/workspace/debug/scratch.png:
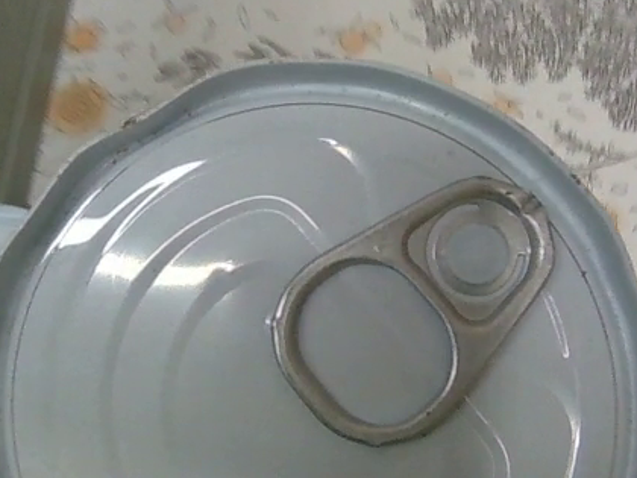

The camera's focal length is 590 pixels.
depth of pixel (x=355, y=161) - 7.4 centimetres.
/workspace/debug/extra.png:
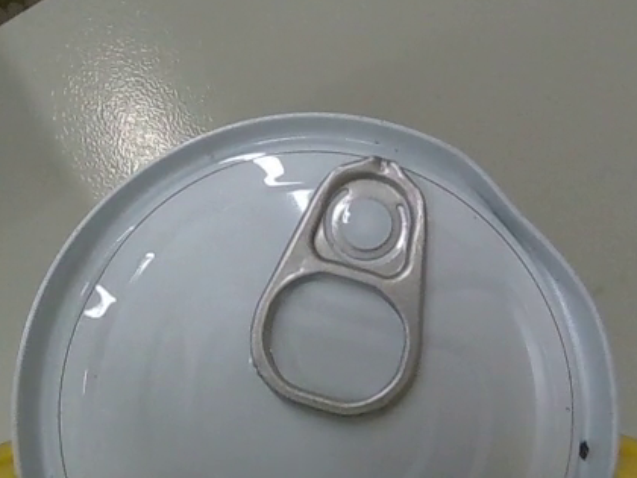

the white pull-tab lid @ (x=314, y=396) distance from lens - 7.3 centimetres.
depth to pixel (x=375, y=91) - 16.6 centimetres.
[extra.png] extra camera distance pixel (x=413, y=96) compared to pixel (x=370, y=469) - 9.3 centimetres.
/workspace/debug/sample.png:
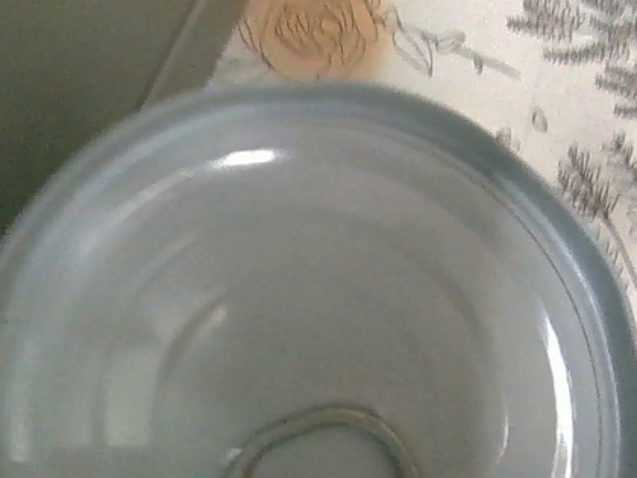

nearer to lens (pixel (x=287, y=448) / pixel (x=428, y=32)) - Pixel (x=287, y=448).
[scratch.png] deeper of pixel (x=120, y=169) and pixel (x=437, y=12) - Pixel (x=437, y=12).
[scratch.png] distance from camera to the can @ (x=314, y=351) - 6.8 centimetres.
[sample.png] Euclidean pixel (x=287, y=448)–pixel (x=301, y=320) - 1.4 centimetres.
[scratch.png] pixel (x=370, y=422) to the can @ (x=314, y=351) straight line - 1.0 centimetres.
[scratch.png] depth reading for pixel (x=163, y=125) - 7.4 centimetres.
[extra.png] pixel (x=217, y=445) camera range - 7.3 centimetres.
